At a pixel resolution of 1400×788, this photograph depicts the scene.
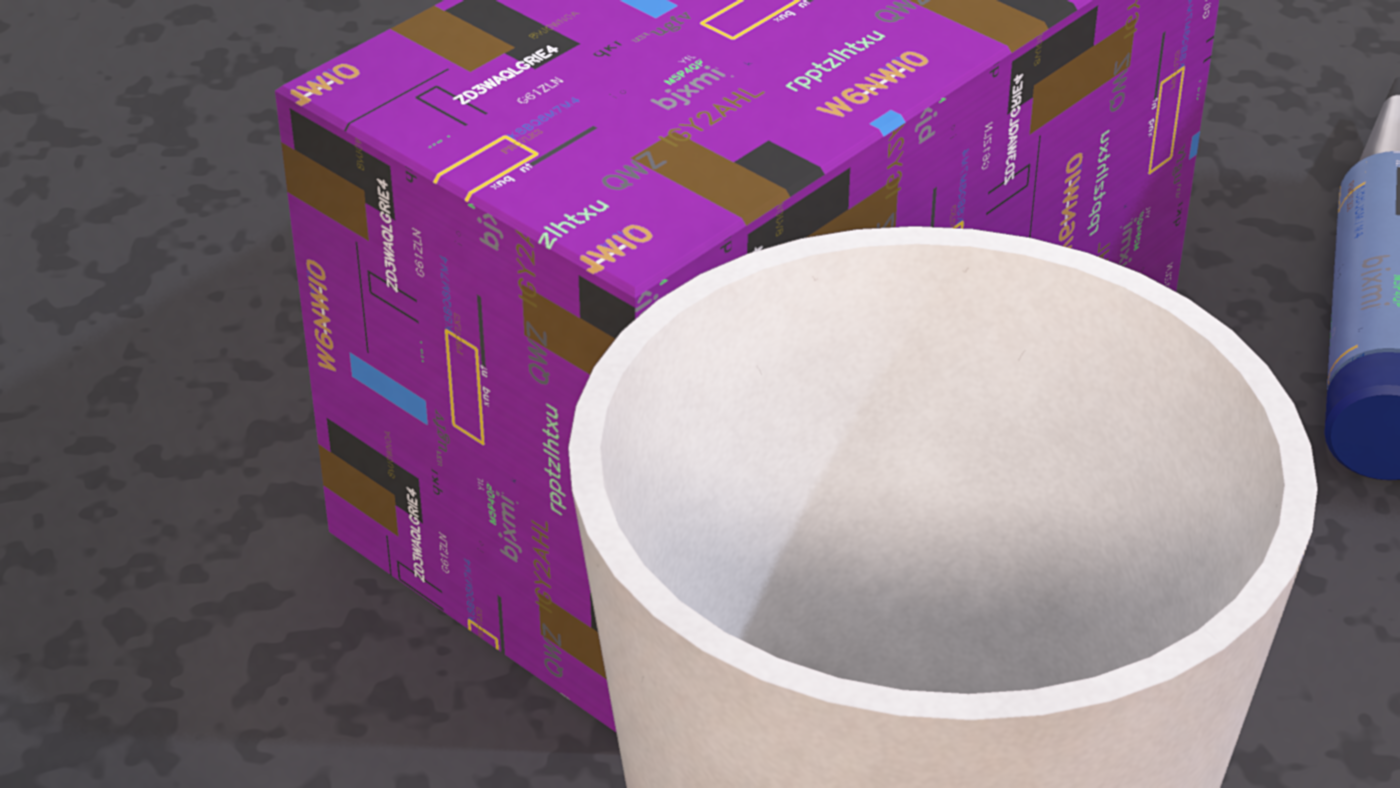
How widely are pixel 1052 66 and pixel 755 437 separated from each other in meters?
0.100

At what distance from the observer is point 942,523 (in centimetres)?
29.9

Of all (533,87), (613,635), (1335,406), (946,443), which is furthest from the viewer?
(1335,406)

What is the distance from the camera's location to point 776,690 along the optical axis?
9.04 inches

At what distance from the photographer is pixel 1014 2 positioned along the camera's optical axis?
0.359m

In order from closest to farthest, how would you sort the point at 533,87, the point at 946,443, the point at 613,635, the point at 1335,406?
the point at 613,635, the point at 946,443, the point at 533,87, the point at 1335,406

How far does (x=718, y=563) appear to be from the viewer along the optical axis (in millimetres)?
291

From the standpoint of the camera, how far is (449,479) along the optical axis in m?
0.361

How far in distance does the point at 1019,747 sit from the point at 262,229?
255mm

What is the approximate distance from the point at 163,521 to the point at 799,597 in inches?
5.25

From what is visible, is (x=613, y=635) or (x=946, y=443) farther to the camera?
(x=946, y=443)

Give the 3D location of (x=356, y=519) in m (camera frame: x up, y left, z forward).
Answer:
(-0.019, 0.051, 0.386)

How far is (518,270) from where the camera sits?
0.324 m

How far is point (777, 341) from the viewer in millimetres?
281

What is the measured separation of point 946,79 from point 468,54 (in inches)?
2.50

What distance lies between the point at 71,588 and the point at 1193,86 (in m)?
0.184

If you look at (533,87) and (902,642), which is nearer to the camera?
(902,642)

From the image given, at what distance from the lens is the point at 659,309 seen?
27.0 cm

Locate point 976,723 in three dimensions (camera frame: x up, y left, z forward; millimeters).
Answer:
(-28, -24, 226)

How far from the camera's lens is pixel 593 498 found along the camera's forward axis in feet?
0.813

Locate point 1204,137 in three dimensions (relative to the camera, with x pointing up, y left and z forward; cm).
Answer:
(4.7, -9.2, 47.7)

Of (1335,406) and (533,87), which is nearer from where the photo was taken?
(533,87)

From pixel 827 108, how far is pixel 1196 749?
0.122 m
